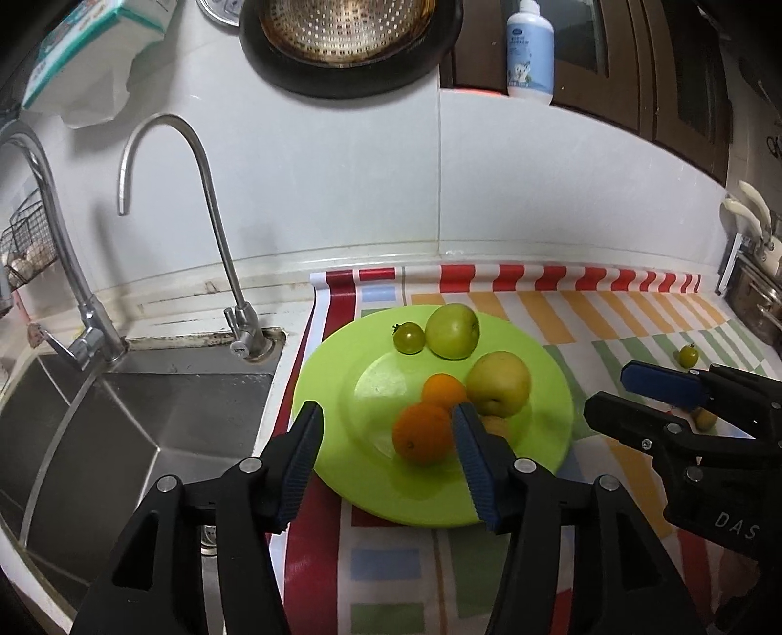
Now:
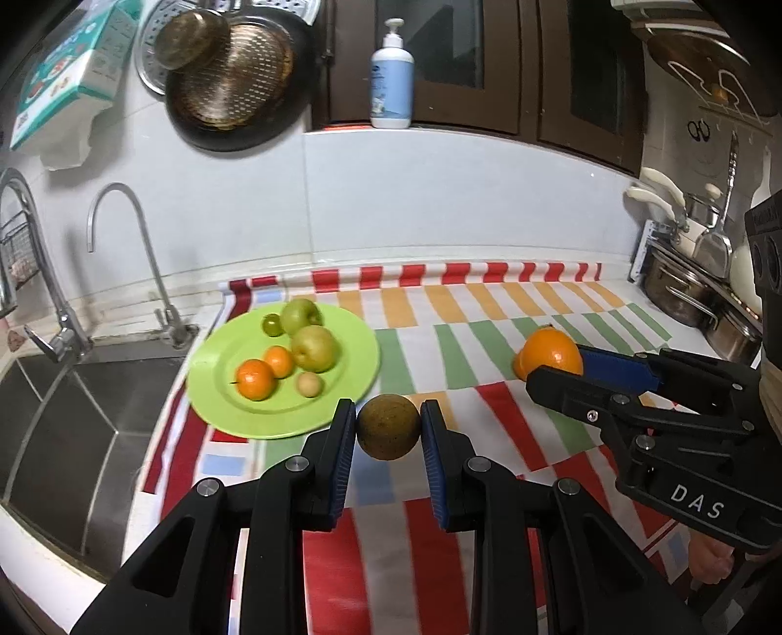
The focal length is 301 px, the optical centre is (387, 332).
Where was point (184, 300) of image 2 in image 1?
[258, 294]
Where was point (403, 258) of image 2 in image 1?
[541, 256]
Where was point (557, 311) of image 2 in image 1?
[680, 328]
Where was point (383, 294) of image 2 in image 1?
[522, 298]
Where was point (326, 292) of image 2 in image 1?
[454, 292]
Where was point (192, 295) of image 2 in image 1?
[269, 287]
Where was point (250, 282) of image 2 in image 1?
[358, 274]
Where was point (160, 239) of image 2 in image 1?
[225, 212]
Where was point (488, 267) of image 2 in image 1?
[619, 274]
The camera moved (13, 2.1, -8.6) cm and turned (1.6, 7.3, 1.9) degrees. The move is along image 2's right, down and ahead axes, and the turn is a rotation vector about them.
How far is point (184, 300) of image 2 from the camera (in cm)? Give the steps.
Match in image 1: (258, 294)
Lens distortion: too large to triangulate
Depth by eye ≈ 43.1 cm
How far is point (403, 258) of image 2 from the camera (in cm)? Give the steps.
Match in image 1: (541, 256)
Lens distortion: too large to triangulate
Depth by eye ≈ 47.3 cm
